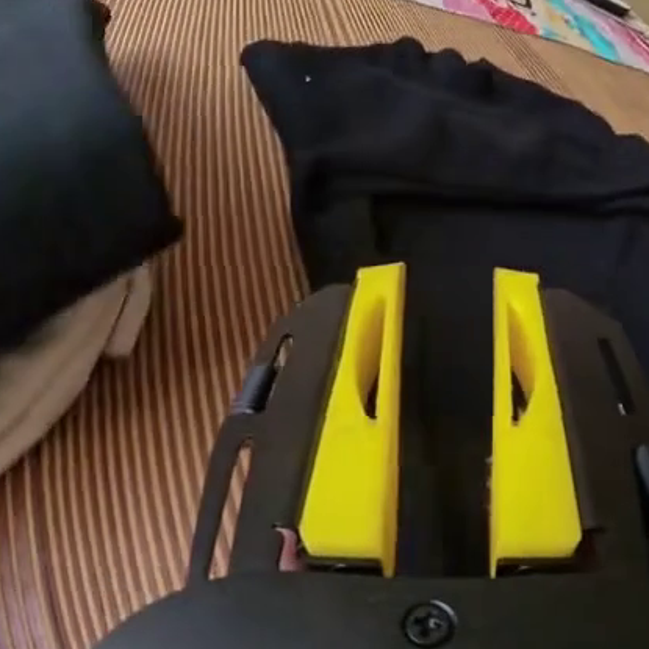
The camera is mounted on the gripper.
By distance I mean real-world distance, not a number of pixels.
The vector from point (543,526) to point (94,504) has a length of 23.6 cm.
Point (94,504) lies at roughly 22.1 cm from the camera.
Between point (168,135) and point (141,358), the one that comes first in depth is point (141,358).
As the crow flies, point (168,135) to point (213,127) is 4.0 cm.
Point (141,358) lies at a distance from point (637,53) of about 132.0 cm.
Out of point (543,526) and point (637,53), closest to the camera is point (543,526).
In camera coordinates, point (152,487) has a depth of 23.1 cm.
